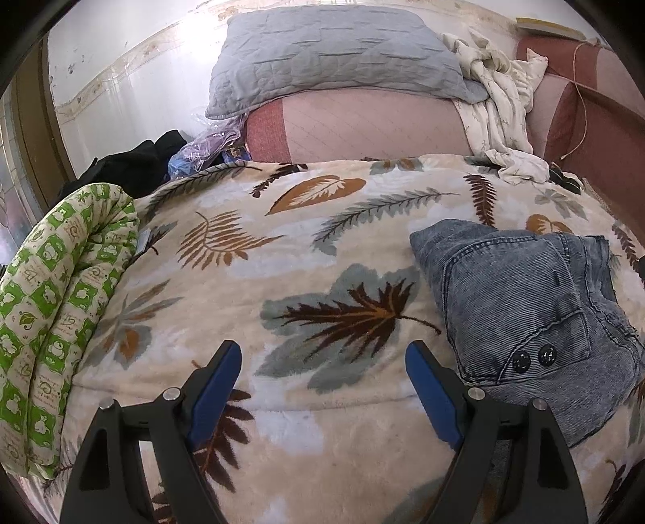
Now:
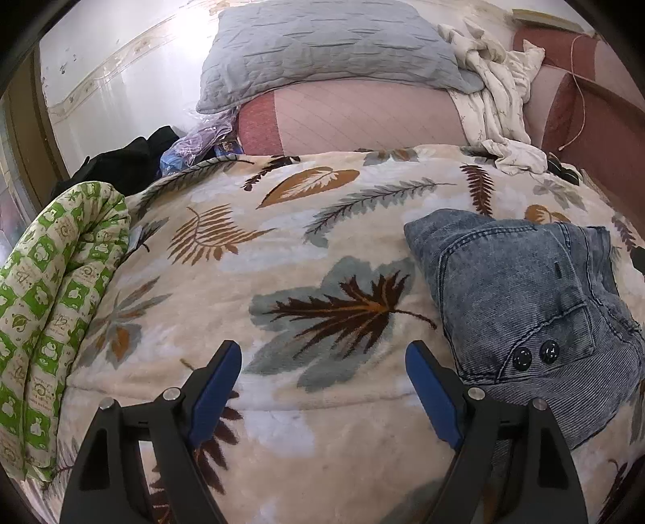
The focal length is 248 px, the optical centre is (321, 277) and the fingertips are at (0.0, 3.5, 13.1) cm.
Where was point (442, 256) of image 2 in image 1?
[447, 265]
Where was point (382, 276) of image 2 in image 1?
[388, 283]
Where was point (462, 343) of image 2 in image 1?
[464, 347]
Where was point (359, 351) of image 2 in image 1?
[366, 355]
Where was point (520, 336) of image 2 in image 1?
[520, 340]
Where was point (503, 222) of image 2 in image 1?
[504, 232]
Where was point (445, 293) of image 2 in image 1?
[449, 300]
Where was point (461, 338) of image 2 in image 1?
[463, 343]
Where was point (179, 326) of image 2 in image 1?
[190, 329]
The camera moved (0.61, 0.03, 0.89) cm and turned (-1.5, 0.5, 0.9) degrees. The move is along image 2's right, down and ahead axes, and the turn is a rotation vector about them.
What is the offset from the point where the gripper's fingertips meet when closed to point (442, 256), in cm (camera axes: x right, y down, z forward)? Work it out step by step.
In image 1: (447, 265)
Lens distortion: small
With the camera's turn undone = (447, 265) rotated by (1.5, -0.5, -0.9) degrees = (444, 257)
Shift in x = 444 - 442 = 2 px, too small to triangulate
Depth ≈ 17.3 cm
Right of the camera ≈ 9.3 cm
Down from the camera ≈ -1.6 cm
From the fingertips = (right, down, depth) - fingertips = (9.3, -1.6, 17.3) - (0.0, 3.5, 13.1) = (9.3, -5.1, 4.2) cm
Is that point where the fingertips would close? no
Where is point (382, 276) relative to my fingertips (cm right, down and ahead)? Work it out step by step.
In image 1: (388, 283)
Lens distortion: small
With the camera's turn undone = (388, 283) rotated by (1.5, -0.5, -0.9) degrees = (386, 275)
Shift in x = 386 - 382 = 4 px, too small to triangulate
Depth ≈ 22.5 cm
Right of the camera = (x - centre x) · depth / focal length = (382 - 321) · 22.5 / 248 = 5.5 cm
Down from the camera = (y - centre y) · depth / focal length = (276 - 277) · 22.5 / 248 = -0.1 cm
From the fingertips = (right, down, depth) - fingertips = (5.5, -0.1, 22.5) - (0.0, 3.5, 13.1) = (5.5, -3.6, 9.4) cm
Is that point where the fingertips would close? no
